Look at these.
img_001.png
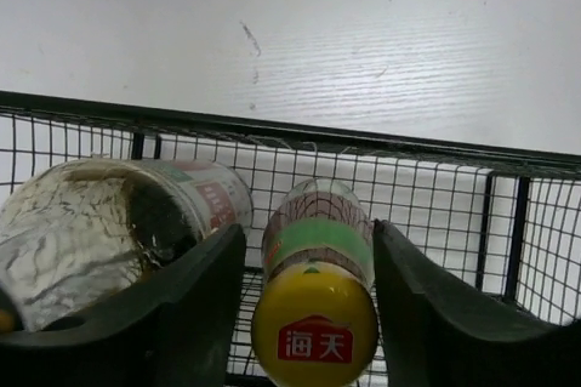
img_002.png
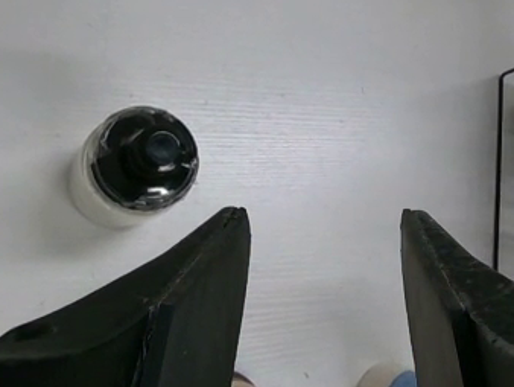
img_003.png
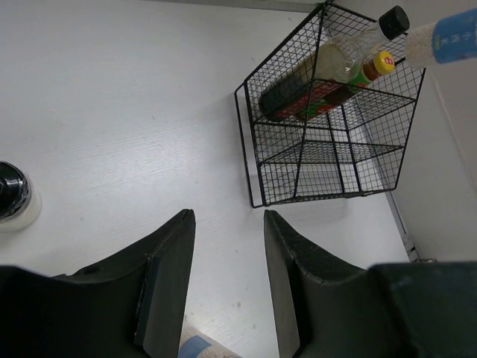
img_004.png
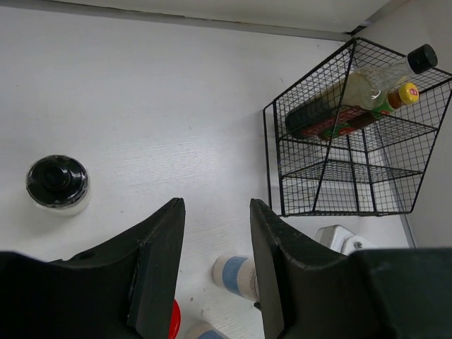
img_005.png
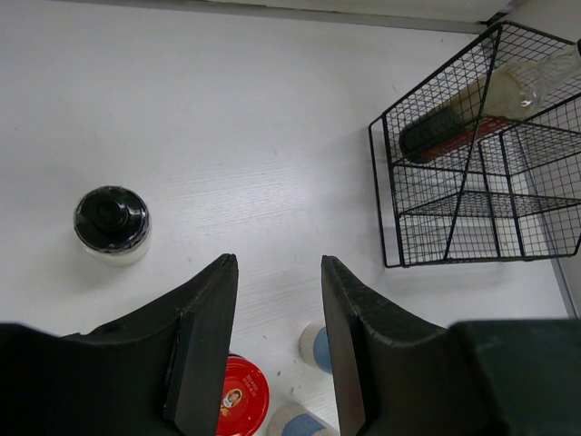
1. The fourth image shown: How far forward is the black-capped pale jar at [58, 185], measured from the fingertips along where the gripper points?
8.2cm
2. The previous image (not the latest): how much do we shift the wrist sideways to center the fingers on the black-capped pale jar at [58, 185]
Left: 16.3cm
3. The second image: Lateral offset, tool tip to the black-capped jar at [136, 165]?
Left: 10.3cm
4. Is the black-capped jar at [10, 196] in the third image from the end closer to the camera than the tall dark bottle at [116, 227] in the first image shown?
Nope
